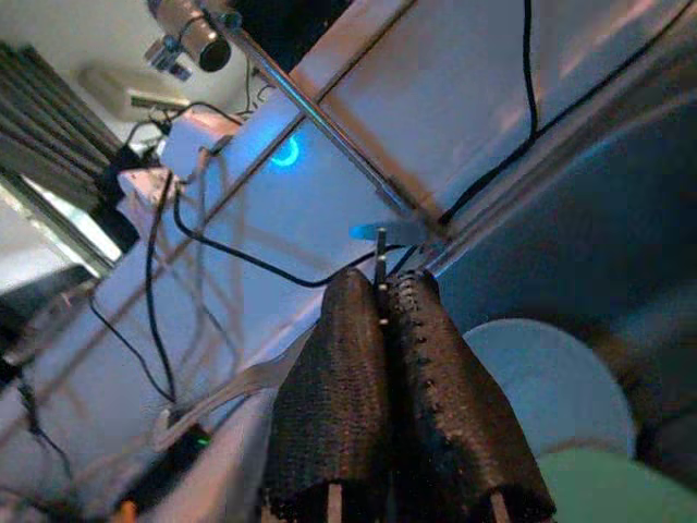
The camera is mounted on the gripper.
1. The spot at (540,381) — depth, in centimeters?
That's 38.0 cm.
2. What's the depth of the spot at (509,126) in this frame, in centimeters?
It's roughly 47.0 cm from the lens.
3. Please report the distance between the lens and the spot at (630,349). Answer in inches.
Looks like 15.6 in.
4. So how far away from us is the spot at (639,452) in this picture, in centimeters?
About 32.9 cm.
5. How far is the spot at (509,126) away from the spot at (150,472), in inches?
Close to 24.5 in.
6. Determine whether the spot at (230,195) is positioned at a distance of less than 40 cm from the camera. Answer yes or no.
No.
